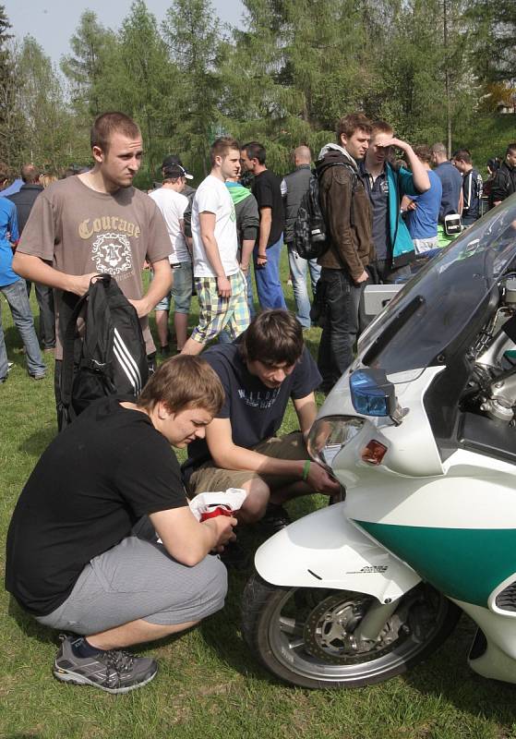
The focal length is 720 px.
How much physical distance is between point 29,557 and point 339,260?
3.27 m

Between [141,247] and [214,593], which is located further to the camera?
[141,247]

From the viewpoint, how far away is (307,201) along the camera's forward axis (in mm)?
5207

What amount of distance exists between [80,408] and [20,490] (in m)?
1.34

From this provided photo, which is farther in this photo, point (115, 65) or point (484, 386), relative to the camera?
point (115, 65)

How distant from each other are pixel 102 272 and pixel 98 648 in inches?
70.4

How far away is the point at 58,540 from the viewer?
2574 mm

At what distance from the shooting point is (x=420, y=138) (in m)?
33.4

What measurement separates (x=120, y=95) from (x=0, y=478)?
42.2 m

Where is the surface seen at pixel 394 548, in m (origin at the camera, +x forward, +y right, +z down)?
(2.20, 0.41, 0.54)

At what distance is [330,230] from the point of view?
5086 mm

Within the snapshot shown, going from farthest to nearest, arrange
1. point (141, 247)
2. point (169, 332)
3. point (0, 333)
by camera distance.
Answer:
1. point (169, 332)
2. point (0, 333)
3. point (141, 247)

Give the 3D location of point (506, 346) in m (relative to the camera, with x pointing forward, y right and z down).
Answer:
(2.26, 0.77, -0.07)

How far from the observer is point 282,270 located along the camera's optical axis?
40.7 feet

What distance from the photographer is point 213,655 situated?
2848 mm

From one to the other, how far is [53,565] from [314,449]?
1032 mm

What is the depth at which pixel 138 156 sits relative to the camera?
11.7 feet

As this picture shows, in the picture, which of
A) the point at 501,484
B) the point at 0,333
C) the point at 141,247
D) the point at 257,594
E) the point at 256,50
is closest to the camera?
the point at 501,484

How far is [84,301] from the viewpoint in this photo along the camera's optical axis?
11.2 ft

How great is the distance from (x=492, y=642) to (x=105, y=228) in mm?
2539

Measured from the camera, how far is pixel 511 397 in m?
2.07

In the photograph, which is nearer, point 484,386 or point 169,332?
point 484,386

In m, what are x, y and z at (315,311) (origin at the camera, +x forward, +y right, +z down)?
(5.42, 0.43, -0.43)
